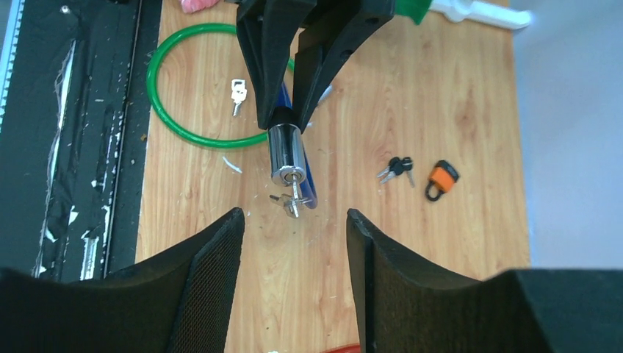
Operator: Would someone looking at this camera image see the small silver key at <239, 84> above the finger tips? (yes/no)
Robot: Yes.
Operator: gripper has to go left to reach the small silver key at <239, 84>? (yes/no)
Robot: Yes.
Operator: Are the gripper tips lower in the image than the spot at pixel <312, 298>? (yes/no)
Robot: No.
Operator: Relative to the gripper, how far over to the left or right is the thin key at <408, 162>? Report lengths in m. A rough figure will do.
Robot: 0.17 right
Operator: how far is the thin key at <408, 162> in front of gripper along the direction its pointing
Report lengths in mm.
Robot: 284
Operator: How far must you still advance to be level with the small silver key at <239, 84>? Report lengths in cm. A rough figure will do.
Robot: 32
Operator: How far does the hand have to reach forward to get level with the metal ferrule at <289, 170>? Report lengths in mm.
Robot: 56
